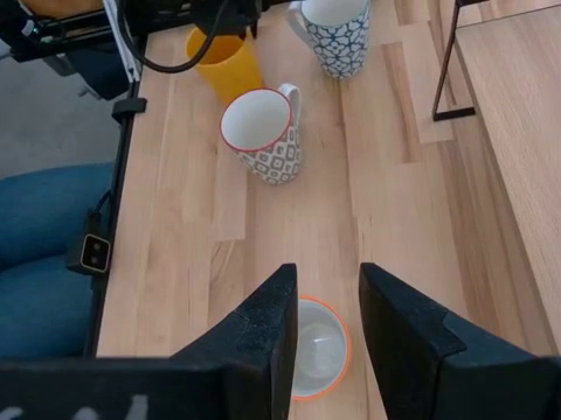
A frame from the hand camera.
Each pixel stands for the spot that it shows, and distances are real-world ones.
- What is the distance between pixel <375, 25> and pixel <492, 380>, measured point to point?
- 62.3 centimeters
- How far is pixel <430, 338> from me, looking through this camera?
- 6.3 centimeters
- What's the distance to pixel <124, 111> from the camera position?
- 62.3 centimeters
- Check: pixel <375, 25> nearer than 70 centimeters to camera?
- Yep
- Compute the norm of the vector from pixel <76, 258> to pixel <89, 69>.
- 81.1 centimeters
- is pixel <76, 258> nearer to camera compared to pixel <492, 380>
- Nope
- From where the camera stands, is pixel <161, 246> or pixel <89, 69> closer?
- Pixel <161, 246>
